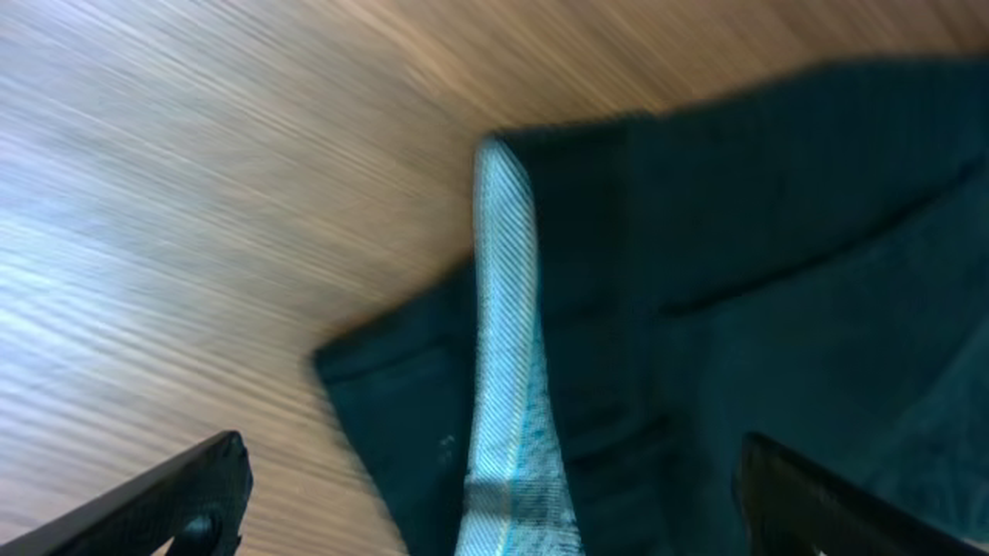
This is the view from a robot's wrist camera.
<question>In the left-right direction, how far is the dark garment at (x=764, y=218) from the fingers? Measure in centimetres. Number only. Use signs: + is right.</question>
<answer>+12.3</answer>
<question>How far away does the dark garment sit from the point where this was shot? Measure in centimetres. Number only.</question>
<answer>22.7</answer>
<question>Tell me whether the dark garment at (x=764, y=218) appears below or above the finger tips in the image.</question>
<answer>above</answer>
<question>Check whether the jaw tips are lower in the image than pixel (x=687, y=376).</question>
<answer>yes</answer>
